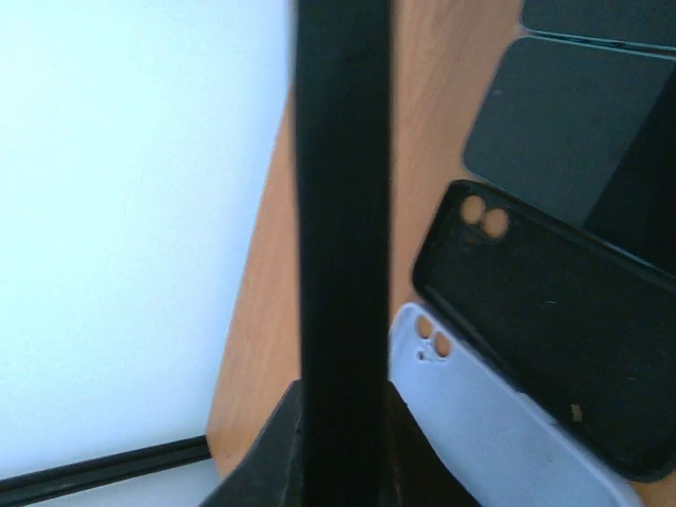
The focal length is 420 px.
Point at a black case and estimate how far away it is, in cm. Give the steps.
Position in the image: (574, 317)
Edge pixels: (513, 382), (623, 254)
Size in pixels = √((623 - 513)² + (382 - 254)²) = 169 px
True size ≈ 7.9 cm
Depth = focal length × true size / size in pixels = 420 × 7.9 / 169 = 19.6 cm
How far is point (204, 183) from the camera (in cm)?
48.2
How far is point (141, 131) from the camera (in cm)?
42.2
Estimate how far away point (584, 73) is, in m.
0.18
